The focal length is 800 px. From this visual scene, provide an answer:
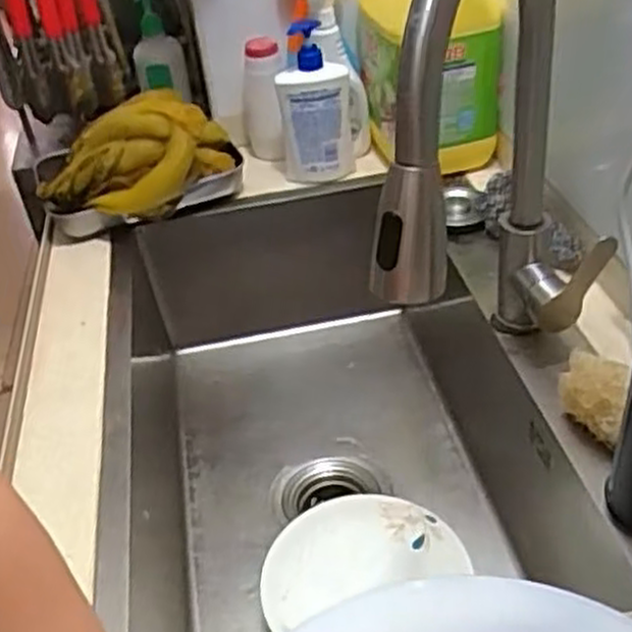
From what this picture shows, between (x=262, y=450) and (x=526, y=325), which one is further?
(x=262, y=450)

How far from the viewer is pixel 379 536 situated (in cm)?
79.1

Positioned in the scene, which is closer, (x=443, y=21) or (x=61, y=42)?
(x=443, y=21)

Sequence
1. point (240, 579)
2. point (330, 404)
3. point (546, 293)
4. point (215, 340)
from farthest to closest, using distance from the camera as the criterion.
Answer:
point (215, 340) → point (330, 404) → point (240, 579) → point (546, 293)

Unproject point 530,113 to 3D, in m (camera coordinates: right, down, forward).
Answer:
(0.178, -0.167, 0.665)

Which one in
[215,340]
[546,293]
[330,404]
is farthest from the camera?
[215,340]

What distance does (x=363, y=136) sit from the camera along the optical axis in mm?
1067

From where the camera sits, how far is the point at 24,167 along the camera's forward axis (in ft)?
3.842

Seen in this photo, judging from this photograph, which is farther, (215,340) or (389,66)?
(215,340)

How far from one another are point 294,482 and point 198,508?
0.365 feet

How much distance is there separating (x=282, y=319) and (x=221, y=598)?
46.7 cm

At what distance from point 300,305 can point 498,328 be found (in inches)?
17.53

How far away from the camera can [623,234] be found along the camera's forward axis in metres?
0.711

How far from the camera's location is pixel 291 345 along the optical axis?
43.37 inches

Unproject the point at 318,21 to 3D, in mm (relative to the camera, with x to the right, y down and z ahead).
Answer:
(3, -360, 980)

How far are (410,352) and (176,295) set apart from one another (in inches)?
13.40

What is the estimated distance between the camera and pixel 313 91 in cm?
96.5

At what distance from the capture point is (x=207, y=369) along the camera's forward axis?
1.069m

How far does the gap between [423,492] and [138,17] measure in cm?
76.5

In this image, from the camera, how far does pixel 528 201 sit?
69.5 centimetres

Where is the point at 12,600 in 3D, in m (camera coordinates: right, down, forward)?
(-0.123, 0.115, 0.319)

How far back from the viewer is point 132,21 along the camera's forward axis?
1.133 m

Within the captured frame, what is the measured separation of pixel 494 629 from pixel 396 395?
499 mm
